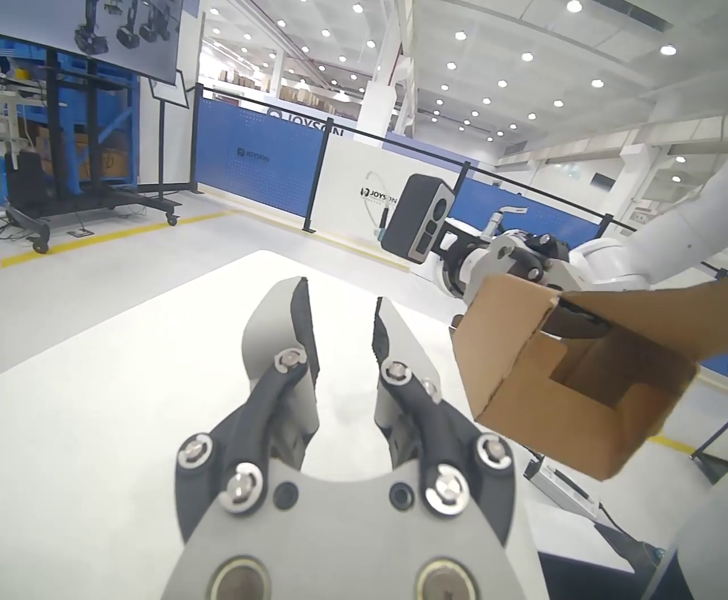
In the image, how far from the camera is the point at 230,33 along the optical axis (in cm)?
426.2

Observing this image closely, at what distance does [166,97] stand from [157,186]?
0.98 metres

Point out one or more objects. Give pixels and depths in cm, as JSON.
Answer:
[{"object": "blue partition", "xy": [256, 129], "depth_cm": 286.7}]

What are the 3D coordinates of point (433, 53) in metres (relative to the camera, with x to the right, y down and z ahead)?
(1.571, -4.640, 4.729)

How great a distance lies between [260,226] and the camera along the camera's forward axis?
9.594 ft

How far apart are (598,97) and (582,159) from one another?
3.464 feet

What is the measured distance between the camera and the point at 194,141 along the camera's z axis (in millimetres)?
3063

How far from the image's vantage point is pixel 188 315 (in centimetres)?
42.3

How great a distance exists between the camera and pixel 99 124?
1863mm

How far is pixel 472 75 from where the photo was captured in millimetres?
4916

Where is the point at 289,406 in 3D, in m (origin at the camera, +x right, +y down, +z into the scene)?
(-0.017, 0.030, 0.080)

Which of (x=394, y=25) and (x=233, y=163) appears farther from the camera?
(x=394, y=25)

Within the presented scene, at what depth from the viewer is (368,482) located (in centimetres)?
6.1

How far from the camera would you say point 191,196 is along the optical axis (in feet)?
10.41

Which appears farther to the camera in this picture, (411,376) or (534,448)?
(534,448)

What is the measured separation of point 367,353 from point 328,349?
7.2cm

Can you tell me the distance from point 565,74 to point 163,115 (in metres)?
5.92

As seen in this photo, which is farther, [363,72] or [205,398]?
[363,72]
